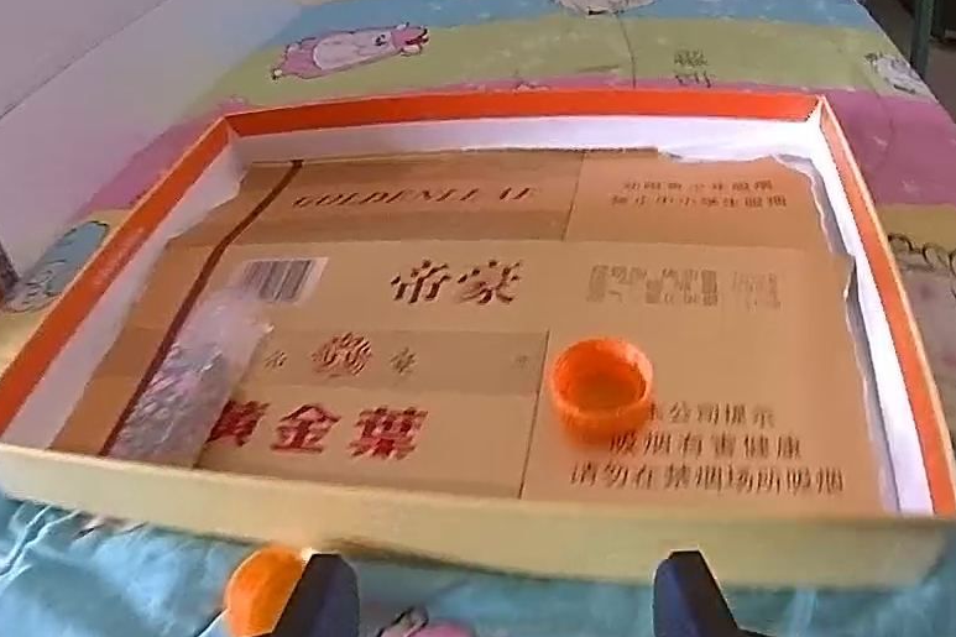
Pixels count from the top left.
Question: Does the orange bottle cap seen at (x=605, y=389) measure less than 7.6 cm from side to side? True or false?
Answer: True

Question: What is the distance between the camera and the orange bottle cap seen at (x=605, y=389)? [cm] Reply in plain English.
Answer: Close to 23.0 cm.

